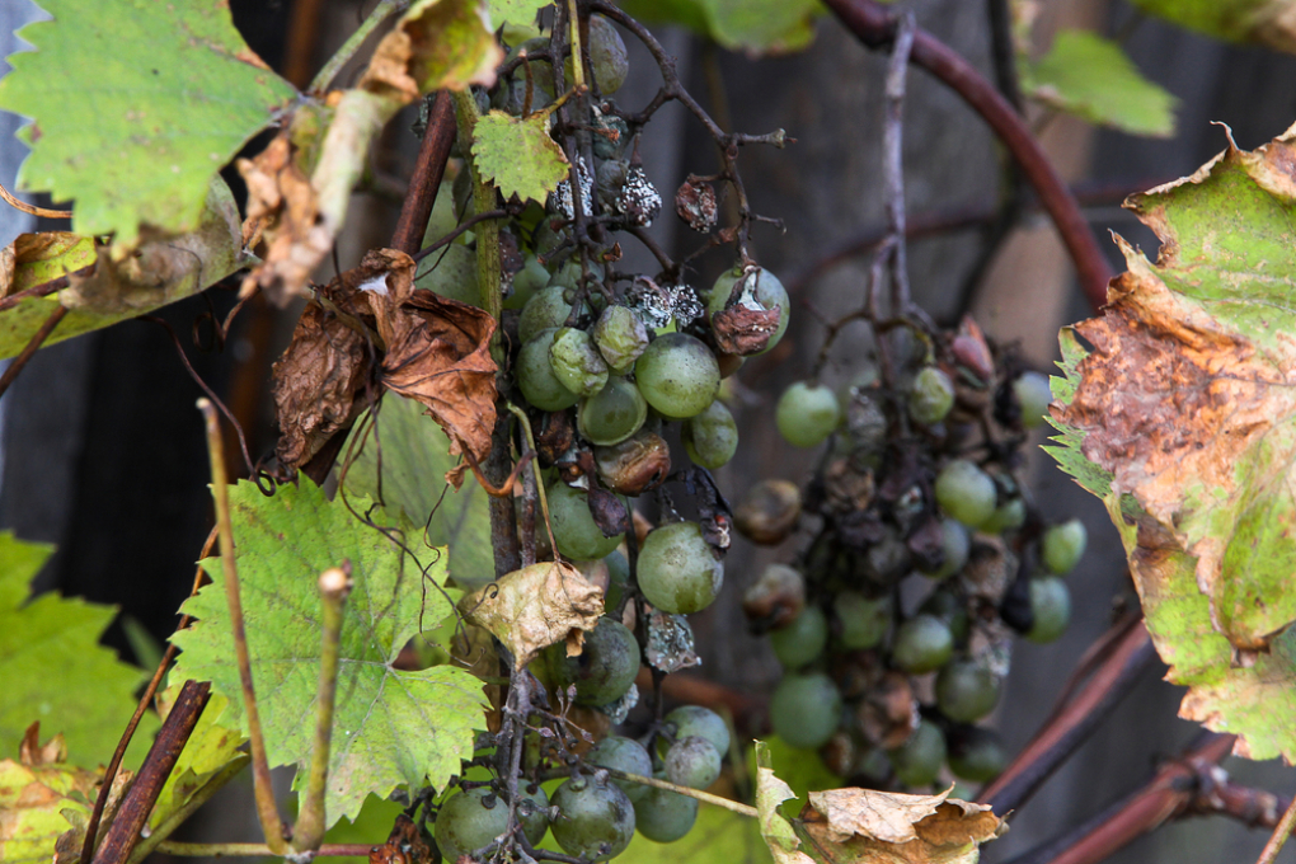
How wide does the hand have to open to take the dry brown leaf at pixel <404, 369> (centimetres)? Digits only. 3.7
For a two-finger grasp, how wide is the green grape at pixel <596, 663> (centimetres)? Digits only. 1.3
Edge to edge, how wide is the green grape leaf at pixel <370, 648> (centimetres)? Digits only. 6.4
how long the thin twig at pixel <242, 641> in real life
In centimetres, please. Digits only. 6.9
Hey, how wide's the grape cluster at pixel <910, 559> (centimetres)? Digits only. 8.9
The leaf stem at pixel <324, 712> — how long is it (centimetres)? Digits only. 4.2
